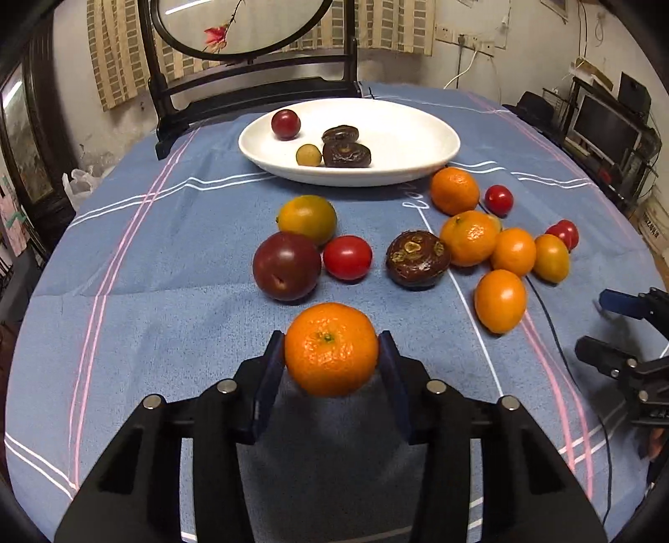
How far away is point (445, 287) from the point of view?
16.2 centimetres

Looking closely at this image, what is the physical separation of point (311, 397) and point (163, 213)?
23.0 centimetres

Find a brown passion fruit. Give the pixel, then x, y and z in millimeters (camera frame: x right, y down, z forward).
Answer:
(417,259), at (53, -9, 152)

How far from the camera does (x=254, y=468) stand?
9.7 centimetres

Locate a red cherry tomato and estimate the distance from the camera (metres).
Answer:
(347, 257), 0.154 metres

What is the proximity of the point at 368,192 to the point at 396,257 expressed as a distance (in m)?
0.09

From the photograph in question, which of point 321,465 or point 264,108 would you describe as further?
point 264,108

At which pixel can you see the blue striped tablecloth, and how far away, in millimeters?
(167, 334), 143 millimeters

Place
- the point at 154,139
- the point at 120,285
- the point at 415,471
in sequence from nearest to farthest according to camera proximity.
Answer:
the point at 415,471 → the point at 120,285 → the point at 154,139

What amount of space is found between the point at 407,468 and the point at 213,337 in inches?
5.19

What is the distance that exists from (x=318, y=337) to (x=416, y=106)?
0.52m

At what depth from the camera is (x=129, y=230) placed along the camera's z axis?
209 mm

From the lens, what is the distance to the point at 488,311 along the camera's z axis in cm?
12.8

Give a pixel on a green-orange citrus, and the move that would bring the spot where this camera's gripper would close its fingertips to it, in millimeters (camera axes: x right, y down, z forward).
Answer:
[307,219], offset (-15, -70, 33)

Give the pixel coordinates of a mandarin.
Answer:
(331, 349)

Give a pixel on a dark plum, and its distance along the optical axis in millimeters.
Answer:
[287, 266], 139 millimeters

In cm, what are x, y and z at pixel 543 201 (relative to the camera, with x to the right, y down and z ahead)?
(26.5, -9.2, 22.8)

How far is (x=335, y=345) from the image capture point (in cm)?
10.2

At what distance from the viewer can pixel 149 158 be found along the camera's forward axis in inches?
12.72

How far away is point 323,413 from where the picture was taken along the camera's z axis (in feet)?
0.38

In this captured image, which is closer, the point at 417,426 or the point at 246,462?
the point at 417,426

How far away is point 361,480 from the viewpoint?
94mm

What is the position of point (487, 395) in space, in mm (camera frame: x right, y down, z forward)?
(88, 68, 114)
